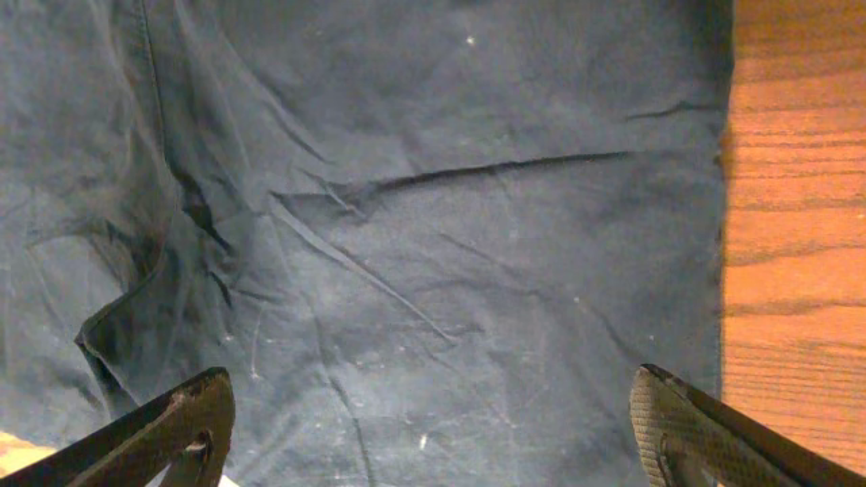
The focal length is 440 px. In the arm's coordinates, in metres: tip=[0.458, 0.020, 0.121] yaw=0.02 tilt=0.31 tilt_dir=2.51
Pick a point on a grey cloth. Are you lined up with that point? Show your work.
Grey cloth: at (368, 202)
Spot straight below the gripper: (495, 249)
Offset right in the image: about -0.067 m
Offset up in the image: about 0.021 m
Image right, in the arm's axes = (cos(yaw), sin(yaw)) = (cos(0.02), sin(0.02)) = (1.000, 0.020)
Image up, in the arm's axes = (-sin(yaw), cos(yaw)) = (-0.020, 1.000)
Move = offset right * image right + offset up * image up = -0.067 * (1.000, 0.020) + 0.021 * (-0.020, 1.000) = (-0.067, 0.020) m
New position = tip + move = (0.458, 0.020) + (-0.067, 0.020) = (0.391, 0.040) m
Distance to move = sqrt((-0.067)^2 + 0.020^2) = 0.070 m
Lined up (within 0.02 m)? 0.070 >= 0.02, so no
